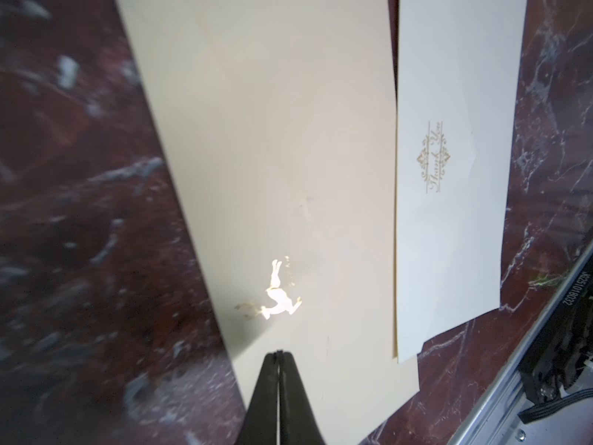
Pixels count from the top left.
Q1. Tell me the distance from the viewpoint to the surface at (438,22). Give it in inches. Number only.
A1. 5.3

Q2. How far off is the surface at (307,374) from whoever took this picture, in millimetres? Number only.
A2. 127

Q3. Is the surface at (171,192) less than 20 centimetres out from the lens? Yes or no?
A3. Yes

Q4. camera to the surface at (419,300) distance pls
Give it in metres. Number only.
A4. 0.161

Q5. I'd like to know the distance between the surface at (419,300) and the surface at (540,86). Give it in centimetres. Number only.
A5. 17.2

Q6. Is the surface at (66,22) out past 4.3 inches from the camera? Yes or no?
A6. No

